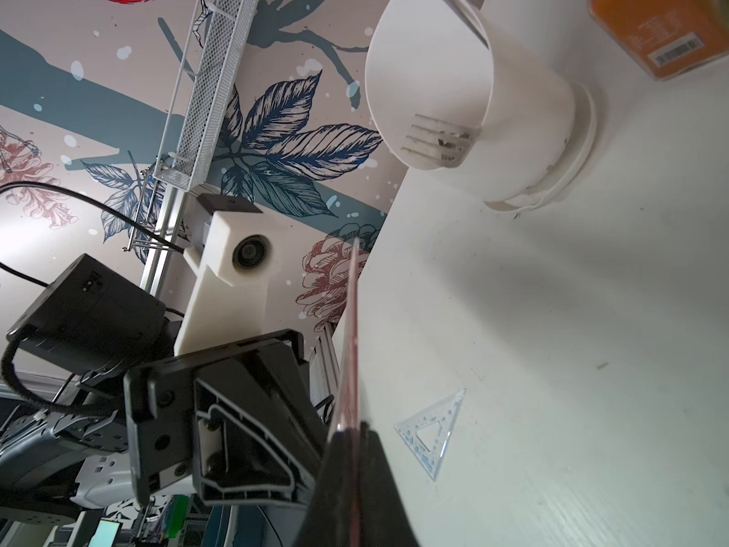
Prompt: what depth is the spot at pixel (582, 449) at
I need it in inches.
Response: 7.8

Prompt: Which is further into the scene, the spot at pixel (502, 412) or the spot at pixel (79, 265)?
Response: spot at pixel (502, 412)

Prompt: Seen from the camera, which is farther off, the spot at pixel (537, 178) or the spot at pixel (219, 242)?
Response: spot at pixel (537, 178)

